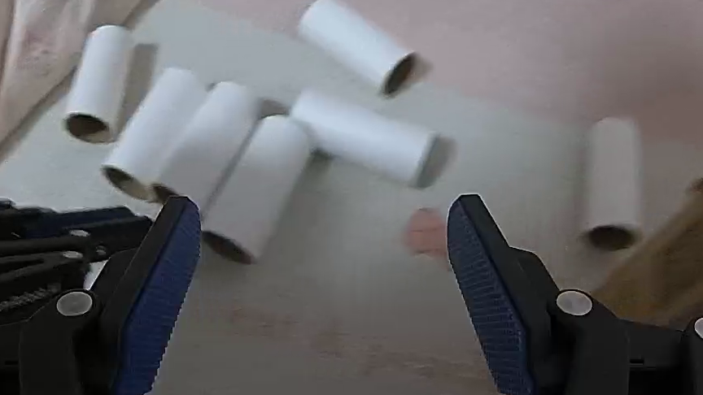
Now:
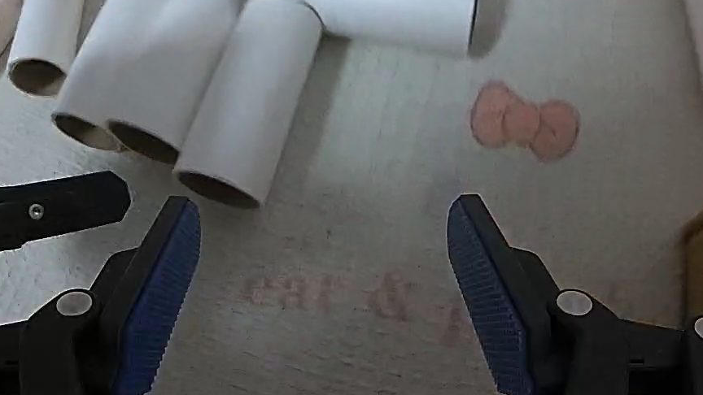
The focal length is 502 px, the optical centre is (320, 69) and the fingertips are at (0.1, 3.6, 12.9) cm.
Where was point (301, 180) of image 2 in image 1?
[282, 251]
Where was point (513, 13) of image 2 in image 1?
[453, 158]
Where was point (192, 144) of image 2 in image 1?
[213, 213]
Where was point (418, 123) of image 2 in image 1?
[367, 227]
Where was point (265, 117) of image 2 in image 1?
[265, 202]
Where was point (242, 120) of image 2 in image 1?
[249, 201]
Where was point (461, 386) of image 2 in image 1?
out of view
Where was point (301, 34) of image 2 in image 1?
[299, 149]
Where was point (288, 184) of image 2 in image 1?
[273, 252]
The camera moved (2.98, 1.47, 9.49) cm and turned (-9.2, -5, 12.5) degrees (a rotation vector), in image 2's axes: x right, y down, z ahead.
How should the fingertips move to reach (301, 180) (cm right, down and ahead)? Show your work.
Match in image 1: (282, 251)
Lens distortion: small
Corrected for the turn = (282, 251) rotated by (9.2, 5, -12.5) degrees = (356, 164)
Shift in x = 356 − 301 = 55 px
Pixels from centre = 356 − 320 = 36 px
Depth = (focal length × move right − pixels from centre × move ahead) / shift = (502 × 2.98 − 36 × 9.49) / 55 = (1495.96 − 341.64) / 55 = 1154.32 / 55 = 21.0 cm
Right of the camera = (x − centre x) × depth / focal length = (301 − 320) × 21.0 / 502 = -0.8 cm
Down from the camera = (y − centre y) × depth / focal length = (180 − 69) × 21.0 / 502 = 4.6 cm
From the fingertips = (right, down, depth) − fingertips = (-0.8, 4.6, 21.0) − (0.1, 3.6, 12.9) = (-0.9, 1.0, 8.1) cm
Between the fingers? no
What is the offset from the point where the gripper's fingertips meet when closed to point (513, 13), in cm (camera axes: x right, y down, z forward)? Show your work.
Match in image 1: (453, 158)
Lens distortion: too large to triangulate
Depth ≈ 23.6 cm
Right of the camera ≈ 9.6 cm
Down from the camera ≈ -2.8 cm
From the fingertips = (right, down, depth) − fingertips = (9.6, -2.8, 23.6) − (0.1, 3.6, 12.9) = (9.5, -6.4, 10.7) cm
Between the fingers? no
